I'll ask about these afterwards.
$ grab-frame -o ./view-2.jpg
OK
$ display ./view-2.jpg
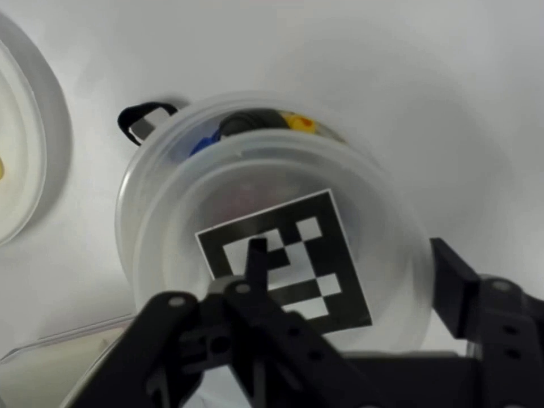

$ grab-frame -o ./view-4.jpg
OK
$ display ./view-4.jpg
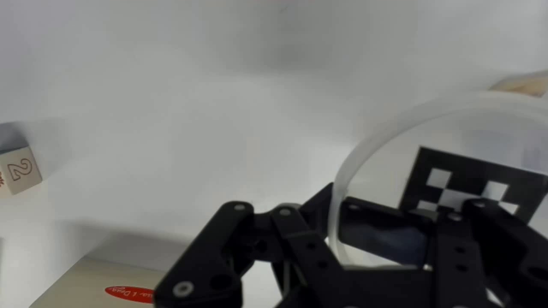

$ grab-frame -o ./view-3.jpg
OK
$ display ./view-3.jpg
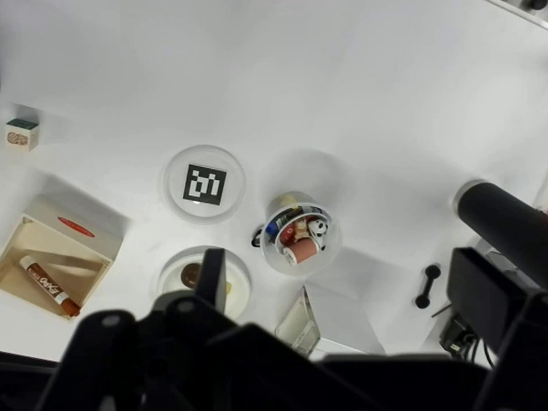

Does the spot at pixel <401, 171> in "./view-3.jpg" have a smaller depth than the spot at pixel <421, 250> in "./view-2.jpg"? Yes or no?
No
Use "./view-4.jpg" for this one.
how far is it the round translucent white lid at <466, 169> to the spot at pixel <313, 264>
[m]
0.080
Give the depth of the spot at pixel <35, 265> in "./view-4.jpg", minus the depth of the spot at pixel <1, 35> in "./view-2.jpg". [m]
0.057
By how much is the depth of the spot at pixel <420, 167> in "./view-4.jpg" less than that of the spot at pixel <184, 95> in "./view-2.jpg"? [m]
0.100
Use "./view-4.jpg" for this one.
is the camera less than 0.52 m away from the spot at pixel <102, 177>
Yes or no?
Yes
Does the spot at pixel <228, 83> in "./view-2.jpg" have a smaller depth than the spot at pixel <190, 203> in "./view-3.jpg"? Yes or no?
Yes
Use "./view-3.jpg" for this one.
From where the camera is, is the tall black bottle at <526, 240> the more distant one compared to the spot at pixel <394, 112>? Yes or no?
No
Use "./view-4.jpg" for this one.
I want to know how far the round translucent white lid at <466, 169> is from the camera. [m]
0.127
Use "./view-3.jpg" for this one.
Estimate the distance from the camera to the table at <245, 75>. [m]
0.555
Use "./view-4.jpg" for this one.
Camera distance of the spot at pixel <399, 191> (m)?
0.134
